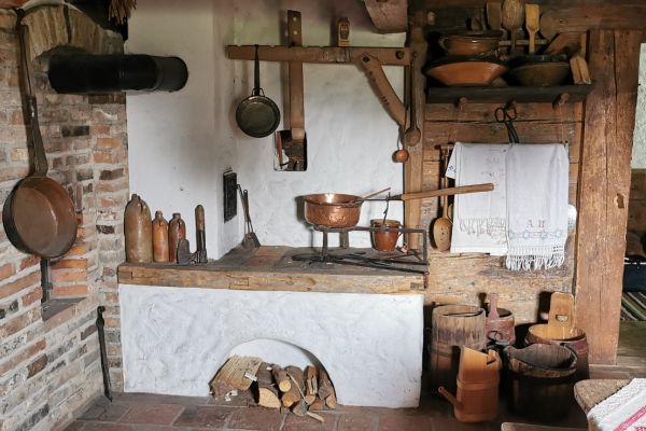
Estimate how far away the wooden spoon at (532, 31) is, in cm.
375.2
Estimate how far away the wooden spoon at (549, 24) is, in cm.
378.7
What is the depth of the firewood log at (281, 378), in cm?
367.2
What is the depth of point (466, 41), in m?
3.613
